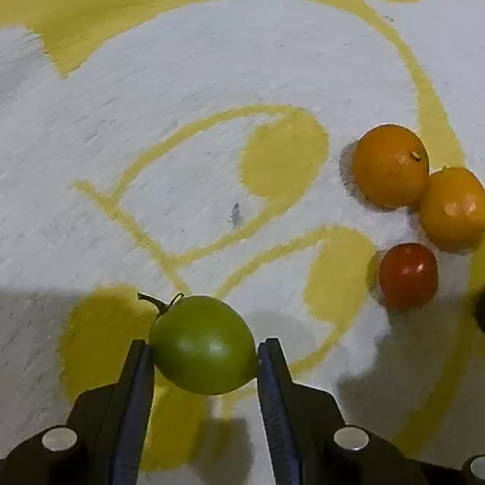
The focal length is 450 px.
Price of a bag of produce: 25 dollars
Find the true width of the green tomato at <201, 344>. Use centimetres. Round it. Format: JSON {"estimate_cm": 3}
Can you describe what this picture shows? A gripper holds a green tomato above a white cloth with a yellow pattern, with two round orange fruits and a small red one lying to the right.
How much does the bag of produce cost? The bag of produce costs 25 dollars.
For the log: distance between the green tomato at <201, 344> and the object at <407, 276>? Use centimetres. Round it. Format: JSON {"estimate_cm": 11}
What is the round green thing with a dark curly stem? A green tomato.
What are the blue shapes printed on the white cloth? The printed shapes are yellow, not blue.
